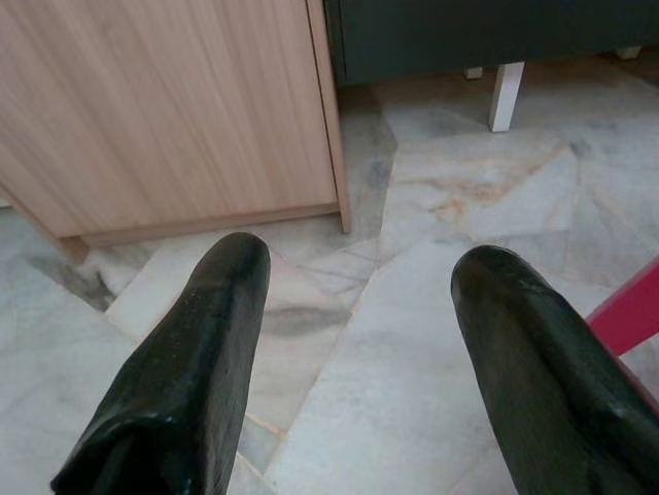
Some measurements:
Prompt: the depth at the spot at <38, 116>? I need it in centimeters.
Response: about 60 cm

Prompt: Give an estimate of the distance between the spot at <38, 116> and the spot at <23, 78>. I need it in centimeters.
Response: about 6 cm

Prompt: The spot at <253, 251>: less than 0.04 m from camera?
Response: no

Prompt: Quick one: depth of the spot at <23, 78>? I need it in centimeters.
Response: about 56 cm

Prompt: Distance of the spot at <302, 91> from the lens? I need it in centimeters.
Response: about 60 cm

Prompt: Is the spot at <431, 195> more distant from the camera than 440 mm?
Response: yes

